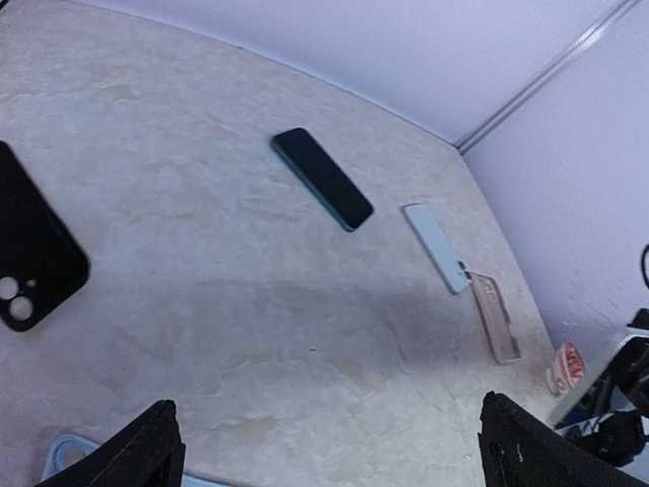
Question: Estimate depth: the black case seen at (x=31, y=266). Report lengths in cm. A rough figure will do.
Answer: 18 cm

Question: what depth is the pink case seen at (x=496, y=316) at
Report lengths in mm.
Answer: 519 mm

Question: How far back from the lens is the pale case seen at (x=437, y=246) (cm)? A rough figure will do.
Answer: 51 cm

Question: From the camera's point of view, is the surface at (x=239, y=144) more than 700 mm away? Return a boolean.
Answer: False

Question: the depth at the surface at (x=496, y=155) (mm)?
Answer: 866 mm

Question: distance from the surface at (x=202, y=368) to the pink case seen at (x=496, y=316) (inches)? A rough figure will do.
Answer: 18 in

